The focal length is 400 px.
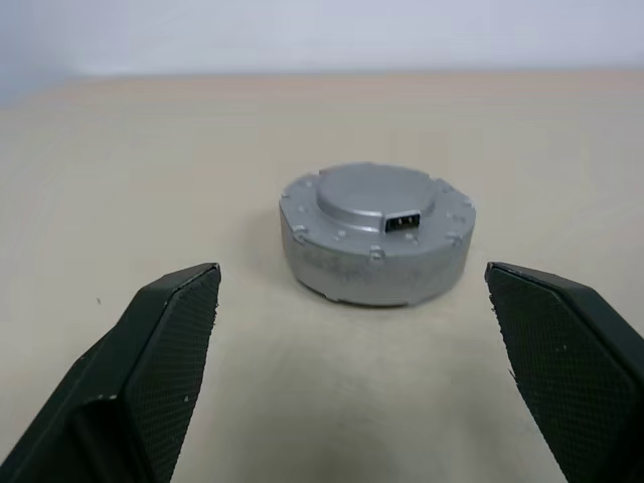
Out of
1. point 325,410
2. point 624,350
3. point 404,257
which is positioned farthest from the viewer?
point 404,257

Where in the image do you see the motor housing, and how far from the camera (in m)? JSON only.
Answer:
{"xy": [373, 270], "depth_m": 0.168}

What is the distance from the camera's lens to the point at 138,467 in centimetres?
6.0

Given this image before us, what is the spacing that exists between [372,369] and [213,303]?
0.245 feet

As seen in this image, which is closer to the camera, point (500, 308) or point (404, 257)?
point (500, 308)

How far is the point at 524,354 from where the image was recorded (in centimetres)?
8.4

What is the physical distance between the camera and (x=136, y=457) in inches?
2.34

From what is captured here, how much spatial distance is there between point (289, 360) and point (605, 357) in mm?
110

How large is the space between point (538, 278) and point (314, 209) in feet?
0.406

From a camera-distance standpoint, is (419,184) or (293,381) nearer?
(293,381)

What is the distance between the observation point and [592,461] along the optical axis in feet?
0.210

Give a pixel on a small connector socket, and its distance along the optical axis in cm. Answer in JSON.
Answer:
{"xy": [403, 220], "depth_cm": 17.5}

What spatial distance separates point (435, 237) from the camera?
17.3 centimetres

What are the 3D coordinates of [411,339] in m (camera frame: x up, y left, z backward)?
(-0.039, -0.036, -0.159)

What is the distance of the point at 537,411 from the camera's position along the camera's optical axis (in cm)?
7.9

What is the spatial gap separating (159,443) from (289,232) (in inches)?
5.07

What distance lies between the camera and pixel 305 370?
14.7cm

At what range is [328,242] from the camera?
0.563 feet

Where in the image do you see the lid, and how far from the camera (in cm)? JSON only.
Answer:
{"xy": [375, 246], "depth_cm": 16.8}

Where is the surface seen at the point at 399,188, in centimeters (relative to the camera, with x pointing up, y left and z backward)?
(2.7, -3.8, -19.2)
